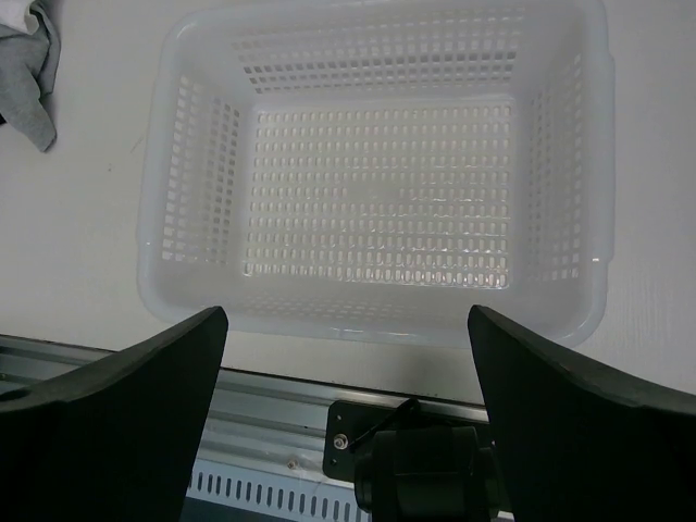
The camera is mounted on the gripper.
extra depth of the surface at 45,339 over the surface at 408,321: 16.9 cm
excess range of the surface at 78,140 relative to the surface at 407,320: 18.5 cm
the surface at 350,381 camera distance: 40.4 cm
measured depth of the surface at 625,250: 36.7 cm
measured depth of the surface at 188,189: 37.8 cm
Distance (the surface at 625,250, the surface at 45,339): 60.8 cm
